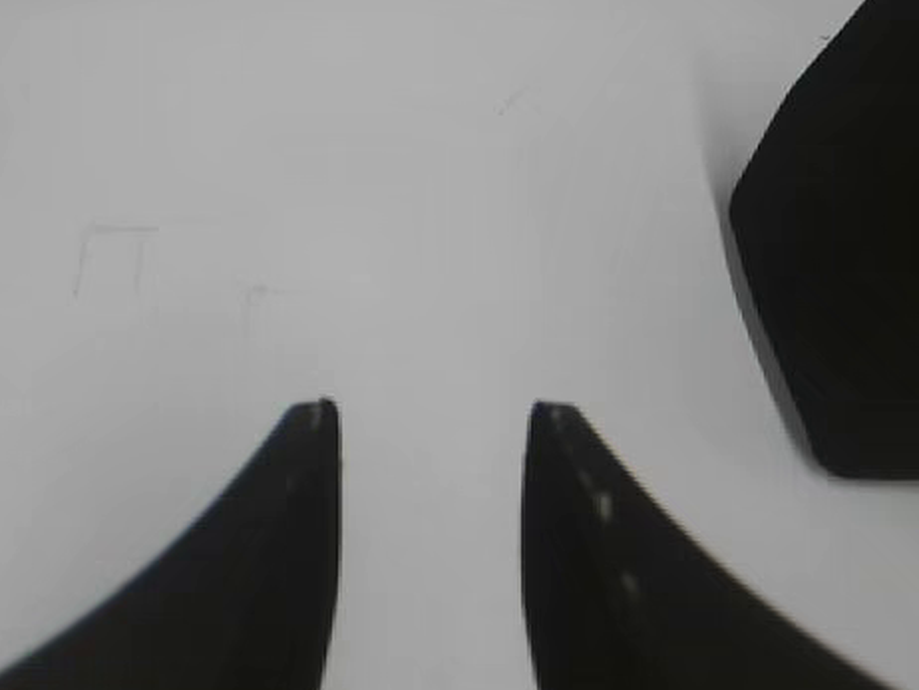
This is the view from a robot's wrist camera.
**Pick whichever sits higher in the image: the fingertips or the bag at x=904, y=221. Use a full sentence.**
The bag at x=904, y=221 is higher in the image.

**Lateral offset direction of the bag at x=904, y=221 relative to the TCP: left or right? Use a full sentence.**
To reach the bag at x=904, y=221, the hand has to go right.

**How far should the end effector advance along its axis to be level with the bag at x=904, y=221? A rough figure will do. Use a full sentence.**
In the gripper's forward direction, the gap from the tips to the bag at x=904, y=221 measures 19 centimeters.

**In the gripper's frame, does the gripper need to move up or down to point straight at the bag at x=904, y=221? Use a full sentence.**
In the end effector's frame, pointing straight at the bag at x=904, y=221 requires the gripper to move down.

